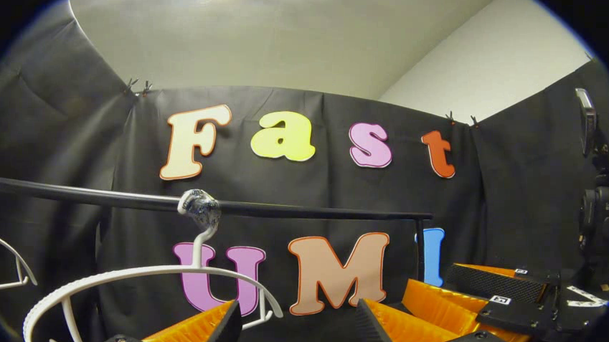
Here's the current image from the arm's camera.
Q: What's the distance to the surface at column 399, row 182 from the camera position in centimeters? Answer in JSON.
A: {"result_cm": 81}
Q: Depth to the surface at column 266, row 108, please. (Unit: centimeters) Answer in JSON.
A: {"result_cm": 82}
Q: Compare the depth of the surface at column 325, row 274 and the surface at column 373, row 125; which is closer to the camera? Answer in JSON.
A: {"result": "surface at column 325, row 274"}
Q: If you measured from the camera, would the surface at column 319, row 237 or the surface at column 263, row 140 be closer? Answer in JSON.
A: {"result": "surface at column 319, row 237"}
Q: How far would I have to move to get from the surface at column 319, row 237 to the surface at column 266, row 108 in a straight line in centimeters? Answer in JSON.
A: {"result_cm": 55}
Q: How far would I have to move to get from the surface at column 373, row 125 to the surface at column 399, row 182 in a straight line in centimeters? Answer in JSON.
A: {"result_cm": 28}
Q: Can you tell how far the surface at column 216, row 285 is from the camera in centimeters? Answer in JSON.
A: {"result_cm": 53}
